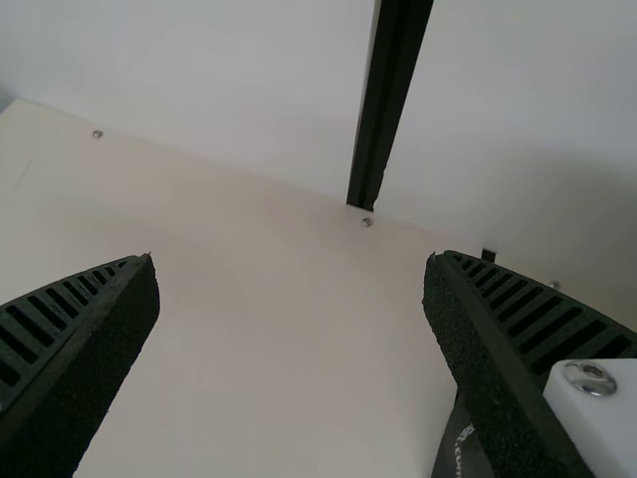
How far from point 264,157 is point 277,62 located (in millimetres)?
164

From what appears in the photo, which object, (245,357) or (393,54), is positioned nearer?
(393,54)

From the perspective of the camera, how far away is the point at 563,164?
370 mm

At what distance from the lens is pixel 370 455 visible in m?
0.41

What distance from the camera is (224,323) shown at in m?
0.47

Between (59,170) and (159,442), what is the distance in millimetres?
410

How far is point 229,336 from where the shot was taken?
1.513ft

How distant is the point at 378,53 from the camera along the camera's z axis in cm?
33.7

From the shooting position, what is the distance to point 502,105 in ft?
1.11

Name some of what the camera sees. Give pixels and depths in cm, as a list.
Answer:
- bag [467, 450]: 40.6 cm

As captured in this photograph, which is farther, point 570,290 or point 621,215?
point 570,290

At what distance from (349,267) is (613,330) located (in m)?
0.44

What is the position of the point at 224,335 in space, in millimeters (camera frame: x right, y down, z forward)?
(-112, 114, 461)

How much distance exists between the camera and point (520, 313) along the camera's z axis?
0.270ft

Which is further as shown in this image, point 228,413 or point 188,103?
point 188,103

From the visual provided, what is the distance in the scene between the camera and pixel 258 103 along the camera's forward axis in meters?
0.45

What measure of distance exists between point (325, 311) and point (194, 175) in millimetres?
277

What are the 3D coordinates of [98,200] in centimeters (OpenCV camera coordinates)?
(-31.0, -5.3, 54.4)
